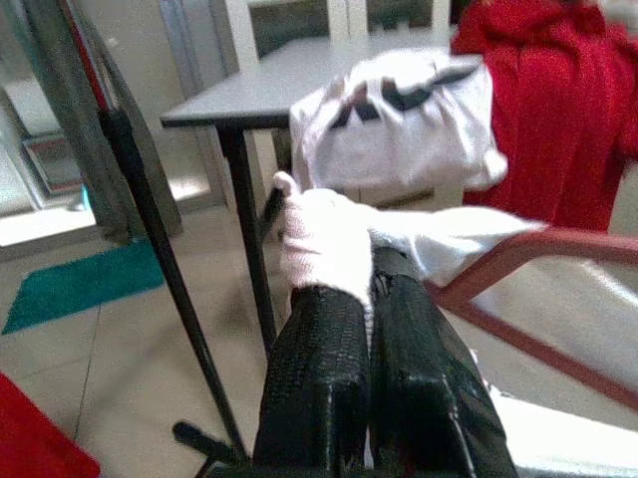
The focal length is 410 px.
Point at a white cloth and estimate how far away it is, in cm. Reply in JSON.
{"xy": [437, 143], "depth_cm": 44.9}
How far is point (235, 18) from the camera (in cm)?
119.9
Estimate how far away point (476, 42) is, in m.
0.590
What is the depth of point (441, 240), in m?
0.113
